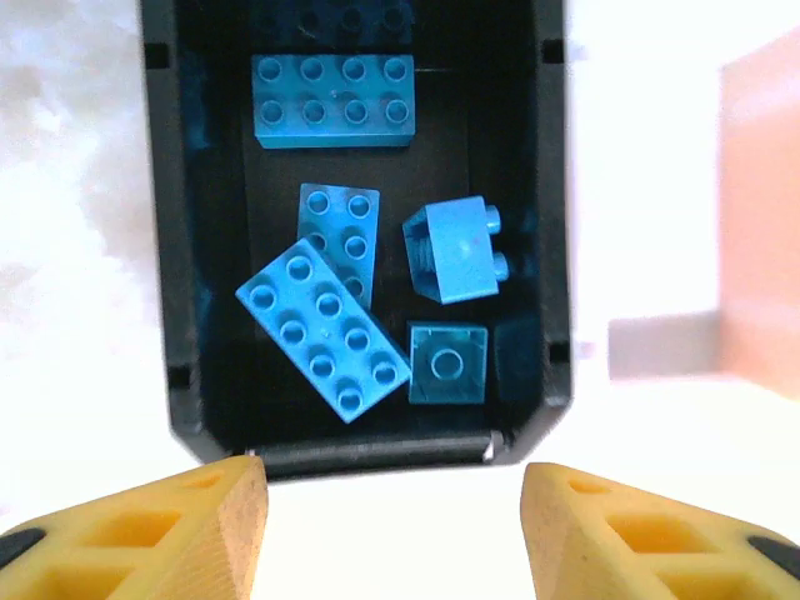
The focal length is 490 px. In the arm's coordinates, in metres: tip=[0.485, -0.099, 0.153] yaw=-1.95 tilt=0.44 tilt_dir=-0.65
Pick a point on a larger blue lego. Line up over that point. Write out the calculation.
Larger blue lego: pixel (454, 263)
Going straight down, the gripper lands at: (365, 389)
Gap right in the picture ≈ 0.026 m
Gap up in the picture ≈ 0.046 m
Picture right, in the arm's axes = (cos(yaw), sin(yaw)) = (cos(-1.95), sin(-1.95)) = (-0.370, -0.929)
Picture up, in the arm's axes = (-sin(yaw), cos(yaw)) = (0.929, -0.370)
Move = gap right · picture right + gap up · picture up = 0.026 · (-0.370, -0.929) + 0.046 · (0.929, -0.370) = (0.033, -0.041) m
Target = tip + move = (0.485, -0.099) + (0.033, -0.041) = (0.518, -0.140) m
Length of the move = √(0.033² + (-0.041)²) = 0.053 m
Lined up before the move (within 0.02 m)? 0.053 ≥ 0.02, so no
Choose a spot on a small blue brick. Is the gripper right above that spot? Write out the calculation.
Small blue brick: pixel (448, 353)
Going straight down, the gripper lands at: (365, 389)
Gap right in the picture ≈ 0.035 m
Gap up in the picture ≈ 0.011 m
Picture right, in the arm's axes = (cos(yaw), sin(yaw)) = (cos(-1.95), sin(-1.95)) = (-0.370, -0.929)
Picture up, in the arm's axes = (-sin(yaw), cos(yaw)) = (0.929, -0.370)
Move = gap right · picture right + gap up · picture up = 0.035 · (-0.370, -0.929) + 0.011 · (0.929, -0.370) = (-0.003, -0.037) m
Target = tip + move = (0.485, -0.099) + (-0.003, -0.037) = (0.482, -0.136) m
Length of the move = √((-0.003)² + (-0.037)²) = 0.037 m
Lined up (within 0.02 m)? 0.037 ≥ 0.02, so no
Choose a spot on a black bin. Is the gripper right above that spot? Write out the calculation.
Black bin: pixel (488, 55)
Going straight down, the gripper lands at: (365, 389)
Gap right in the picture ≈ 0.046 m
Gap up in the picture ≈ 0.126 m
Picture right, in the arm's axes = (cos(yaw), sin(yaw)) = (cos(-1.95), sin(-1.95)) = (-0.370, -0.929)
Picture up, in the arm's axes = (-sin(yaw), cos(yaw)) = (0.929, -0.370)
Move = gap right · picture right + gap up · picture up = 0.046 · (-0.370, -0.929) + 0.126 · (0.929, -0.370) = (0.100, -0.089) m
Target = tip + move = (0.485, -0.099) + (0.100, -0.089) = (0.585, -0.188) m
Length of the move = √(0.100² + (-0.089)²) = 0.134 m
Lined up (within 0.02 m)? 0.134 ≥ 0.02, so no
